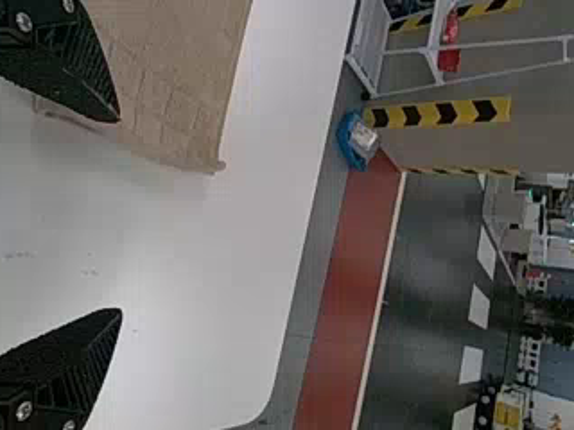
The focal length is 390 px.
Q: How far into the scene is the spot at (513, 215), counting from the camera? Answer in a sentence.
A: The distance between the lens and the spot at (513, 215) is 250.4in.
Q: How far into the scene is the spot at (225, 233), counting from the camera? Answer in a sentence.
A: The distance between the lens and the spot at (225, 233) is 15.3in.
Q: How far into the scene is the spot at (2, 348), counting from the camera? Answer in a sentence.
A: The distance between the lens and the spot at (2, 348) is 9.2in.
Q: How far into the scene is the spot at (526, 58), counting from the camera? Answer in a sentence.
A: The distance between the lens and the spot at (526, 58) is 78.2in.
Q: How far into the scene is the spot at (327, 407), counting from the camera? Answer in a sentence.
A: The distance between the lens and the spot at (327, 407) is 93.4in.
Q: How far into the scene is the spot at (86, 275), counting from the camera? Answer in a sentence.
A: The distance between the lens and the spot at (86, 275) is 10.8in.
